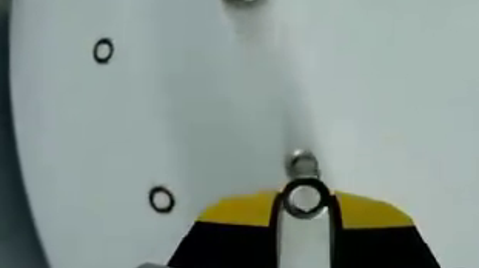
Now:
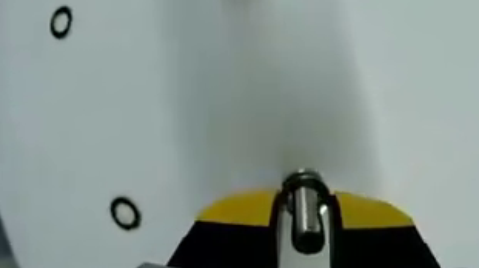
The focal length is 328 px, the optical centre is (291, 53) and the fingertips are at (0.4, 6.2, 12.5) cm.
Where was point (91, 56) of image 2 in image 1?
[125, 79]
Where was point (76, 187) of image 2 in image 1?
[116, 182]
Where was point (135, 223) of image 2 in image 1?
[169, 208]
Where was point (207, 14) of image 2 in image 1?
[224, 45]
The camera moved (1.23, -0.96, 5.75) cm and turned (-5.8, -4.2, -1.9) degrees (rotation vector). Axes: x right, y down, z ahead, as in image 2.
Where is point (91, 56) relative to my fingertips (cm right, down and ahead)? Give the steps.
Same point in image 1: (125, 79)
Lens distortion: too large to triangulate
Estimated depth ≈ 14.9 cm
Right of the camera ≈ -10.5 cm
Down from the camera ≈ 0.1 cm
From the fingertips = (right, down, depth) − fingertips = (-10.5, 0.1, 14.9) − (0.4, 6.2, 12.5) = (-10.9, -6.1, 2.4) cm
Would the fingertips close on that exact spot? no
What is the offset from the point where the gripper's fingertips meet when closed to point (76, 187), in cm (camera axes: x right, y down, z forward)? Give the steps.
Same point in image 1: (116, 182)
Lens distortion: too large to triangulate
Estimated depth ≈ 13.8 cm
Right of the camera ≈ -11.6 cm
Down from the camera ≈ 7.2 cm
From the fingertips = (right, down, depth) − fingertips = (-11.6, 7.2, 13.8) − (0.4, 6.2, 12.5) = (-12.0, 1.0, 1.3) cm
Would the fingertips close on that exact spot? no
